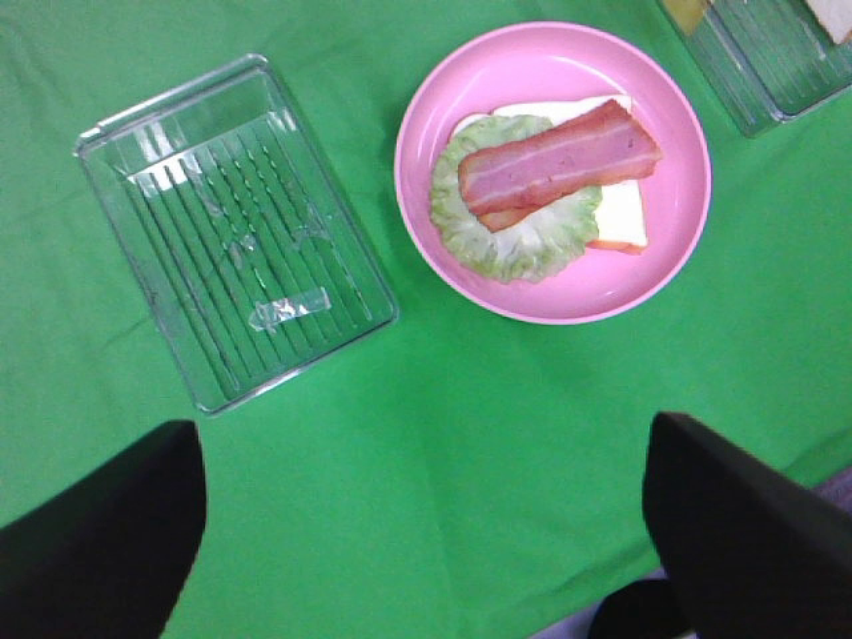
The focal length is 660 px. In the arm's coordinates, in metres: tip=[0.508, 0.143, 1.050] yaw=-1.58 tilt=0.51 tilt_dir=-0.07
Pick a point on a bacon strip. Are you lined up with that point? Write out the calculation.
Bacon strip: at (602, 147)
Spot straight below the gripper: (395, 405)
Offset right in the image ≈ 0.131 m
Offset up in the image ≈ 0.172 m
Image right, in the arm's axes = (cos(yaw), sin(yaw)) = (cos(-1.58), sin(-1.58)) = (-0.009, -1.000)
Image up, in the arm's axes = (-sin(yaw), cos(yaw)) = (1.000, -0.009)
Move = offset right · image right + offset up · image up = 0.131 · (-0.009, -1.000) + 0.172 · (1.000, -0.009) = (0.171, -0.133) m
Goal = tip + move = (0.508, 0.143) + (0.171, -0.133) = (0.679, 0.010) m
Length of the move = √(0.171² + (-0.133)²) = 0.217 m
Lined up (within 0.02 m)? 0.217 ≥ 0.02, so no
